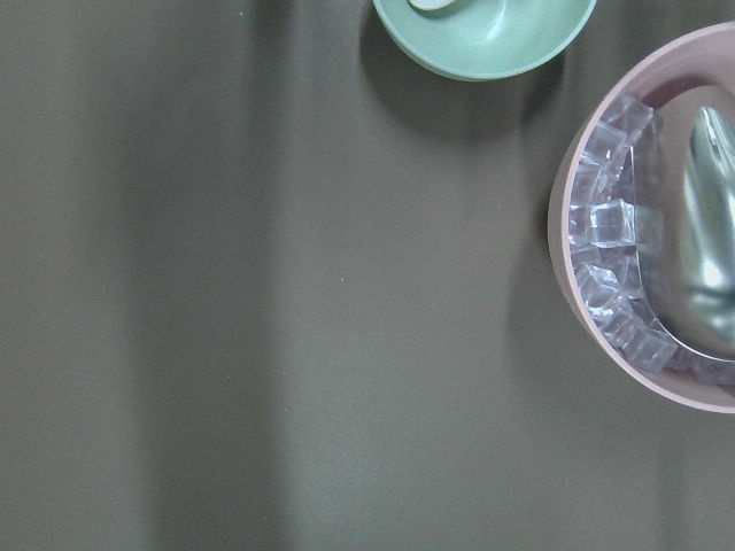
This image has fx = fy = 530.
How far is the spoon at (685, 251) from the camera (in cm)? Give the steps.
Real size ≈ 13.8 cm
Edges: (685, 93), (685, 346)
Apparent size = 346 - 93 = 253 px
Depth = focal length * real size / apparent size = 530 * 13.8 / 253 = 28.9 cm
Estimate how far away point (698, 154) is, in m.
0.28
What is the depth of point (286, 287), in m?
0.35
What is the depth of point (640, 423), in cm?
36.8
